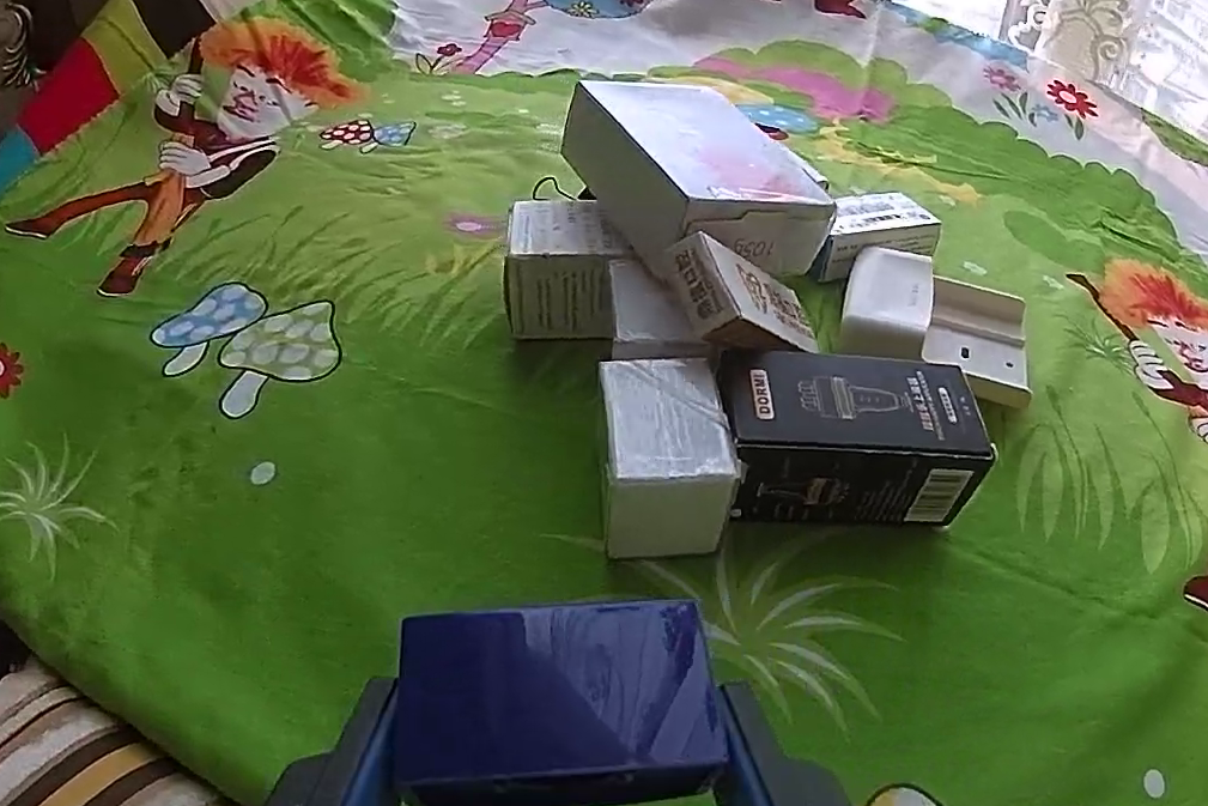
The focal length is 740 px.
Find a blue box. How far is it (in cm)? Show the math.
Position in the image: (593, 701)
Edge pixels: (397, 717), (714, 696)
Apparent size = sqrt((714 - 397)^2 + (717 - 696)^2) = 318 px
Real size: about 4.7 cm
Distance = focal length * real size / apparent size = 740 * 4.7 / 318 = 10.9 cm
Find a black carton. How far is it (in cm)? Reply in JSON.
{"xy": [838, 436], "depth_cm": 19.7}
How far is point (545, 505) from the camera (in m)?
0.23
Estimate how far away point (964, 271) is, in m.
0.31
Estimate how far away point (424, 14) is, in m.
0.49
